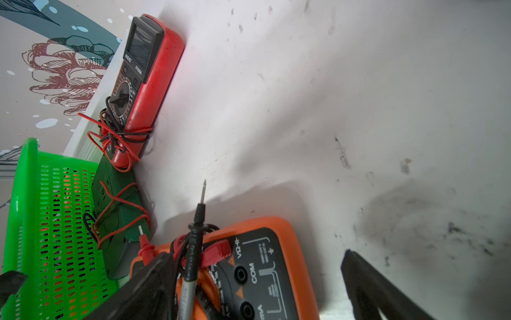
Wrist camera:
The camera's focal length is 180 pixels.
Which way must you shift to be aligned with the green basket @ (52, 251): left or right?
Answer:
left
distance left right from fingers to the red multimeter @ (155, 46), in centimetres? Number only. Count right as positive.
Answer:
-12.0
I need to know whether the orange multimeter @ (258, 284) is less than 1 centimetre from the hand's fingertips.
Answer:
No.
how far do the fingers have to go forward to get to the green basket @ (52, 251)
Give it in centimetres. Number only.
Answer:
9.3
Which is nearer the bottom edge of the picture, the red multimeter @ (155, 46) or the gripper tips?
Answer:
The gripper tips.
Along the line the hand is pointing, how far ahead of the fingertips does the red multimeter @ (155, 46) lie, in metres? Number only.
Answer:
0.176
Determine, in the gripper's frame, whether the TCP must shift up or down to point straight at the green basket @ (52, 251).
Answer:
down
